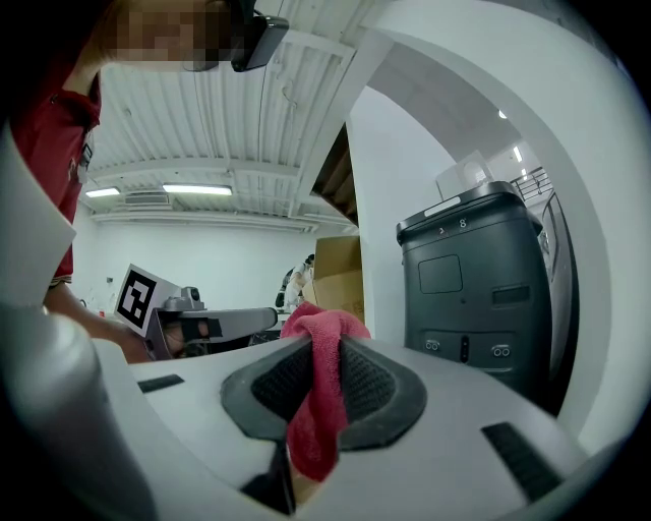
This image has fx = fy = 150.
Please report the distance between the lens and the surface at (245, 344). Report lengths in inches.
Roughly 6.4in
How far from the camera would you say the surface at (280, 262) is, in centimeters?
Roughly 318.3cm
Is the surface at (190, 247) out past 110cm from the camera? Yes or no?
Yes
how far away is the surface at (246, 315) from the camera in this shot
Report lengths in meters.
Roughly 0.151m
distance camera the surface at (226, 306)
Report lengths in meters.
Roughly 2.579m
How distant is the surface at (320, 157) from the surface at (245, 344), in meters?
Roughly 2.093m
